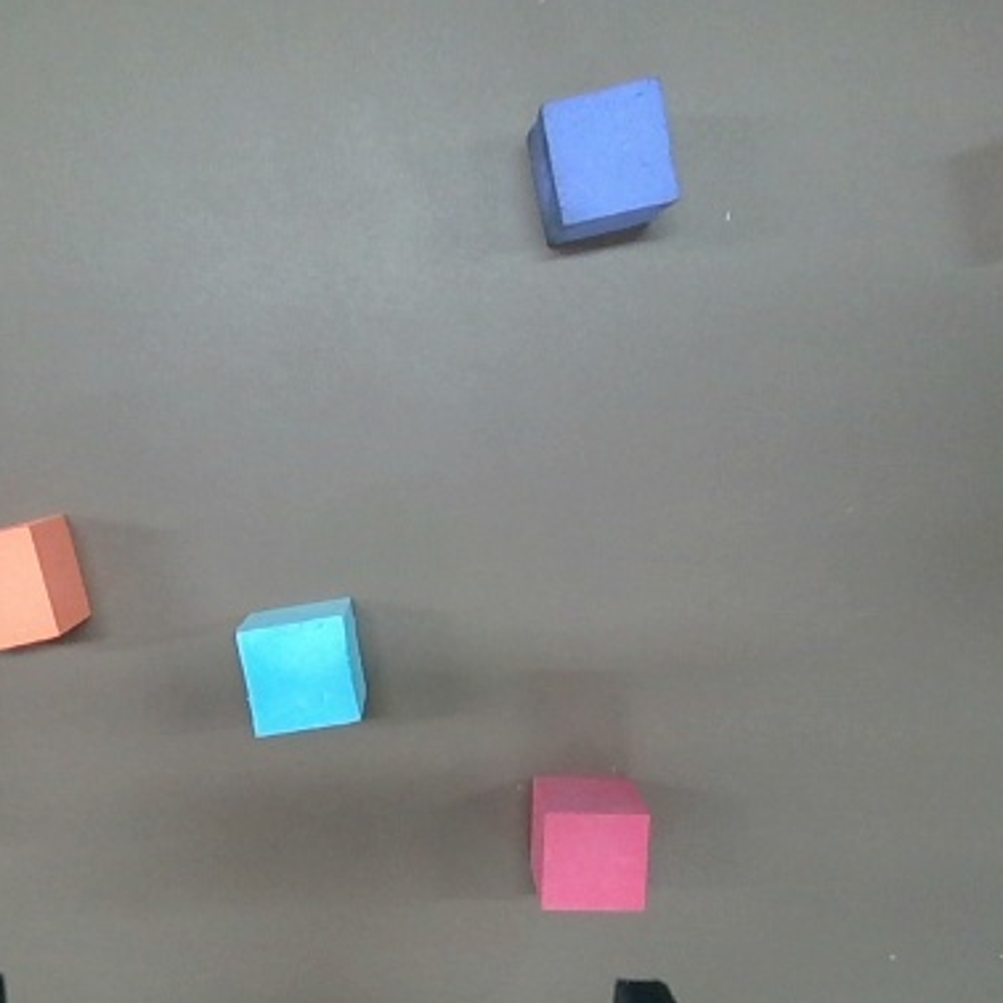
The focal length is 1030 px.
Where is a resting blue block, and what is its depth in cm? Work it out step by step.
Position in the image: (598, 144)
Edge pixels: (535, 176), (670, 147)
Size in the image = √((670 - 535)² + (176 - 147)²) = 138 px
True size ≈ 6.6 cm
Depth = focal length × true size / size in the image = 1030 × 6.6 / 138 = 49.3 cm
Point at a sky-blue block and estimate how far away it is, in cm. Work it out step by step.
Position in the image: (298, 654)
Edge pixels: (245, 677), (358, 659)
Size in the image = √((358 - 245)² + (677 - 659)²) = 114 px
True size ≈ 6.1 cm
Depth = focal length × true size / size in the image = 1030 × 6.1 / 114 = 55.1 cm
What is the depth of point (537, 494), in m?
0.592
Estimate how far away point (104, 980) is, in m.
0.660
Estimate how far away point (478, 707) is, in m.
0.618
